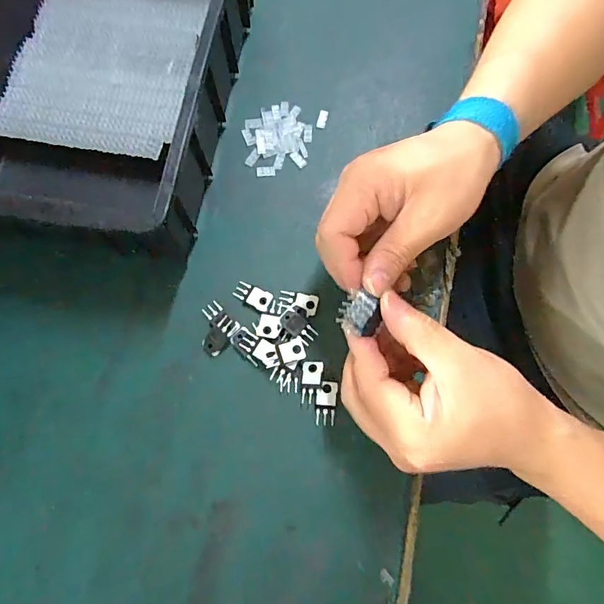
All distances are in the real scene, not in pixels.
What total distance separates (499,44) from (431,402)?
0.832 feet

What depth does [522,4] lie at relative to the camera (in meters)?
0.308

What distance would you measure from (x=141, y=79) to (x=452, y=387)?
34.4 cm

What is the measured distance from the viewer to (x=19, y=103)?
0.354m

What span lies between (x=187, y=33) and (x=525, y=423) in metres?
0.401

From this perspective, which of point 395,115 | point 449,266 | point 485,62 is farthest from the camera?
point 395,115

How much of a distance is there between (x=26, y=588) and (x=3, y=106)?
1.218 feet

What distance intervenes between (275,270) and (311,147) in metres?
0.117

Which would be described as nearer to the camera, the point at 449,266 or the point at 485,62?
the point at 485,62

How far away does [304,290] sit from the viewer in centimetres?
33.8

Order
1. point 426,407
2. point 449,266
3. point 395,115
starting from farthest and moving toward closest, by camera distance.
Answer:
point 395,115 → point 449,266 → point 426,407

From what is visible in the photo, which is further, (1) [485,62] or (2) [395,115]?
(2) [395,115]

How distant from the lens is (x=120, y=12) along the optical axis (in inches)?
15.01

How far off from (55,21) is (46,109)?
0.308 ft

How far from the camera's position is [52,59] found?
367 millimetres

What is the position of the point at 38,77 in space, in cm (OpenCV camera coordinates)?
(-22.5, -19.2, 36.3)

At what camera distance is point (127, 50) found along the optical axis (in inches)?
14.63

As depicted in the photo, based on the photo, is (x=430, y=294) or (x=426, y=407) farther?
(x=430, y=294)

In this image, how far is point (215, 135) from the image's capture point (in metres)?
0.383

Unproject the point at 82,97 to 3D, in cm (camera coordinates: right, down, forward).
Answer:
(-18.4, -17.1, 35.8)

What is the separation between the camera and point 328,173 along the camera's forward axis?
1.207 feet

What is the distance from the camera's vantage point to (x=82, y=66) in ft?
1.206

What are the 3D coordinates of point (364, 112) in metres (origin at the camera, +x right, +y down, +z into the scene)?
(0.055, -0.169, 0.384)
